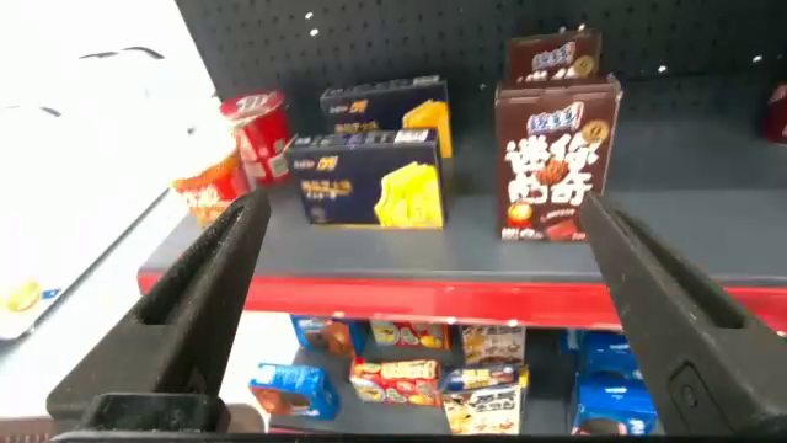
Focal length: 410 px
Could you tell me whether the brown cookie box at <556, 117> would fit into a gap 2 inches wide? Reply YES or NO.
NO
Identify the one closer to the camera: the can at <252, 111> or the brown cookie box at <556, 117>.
the brown cookie box
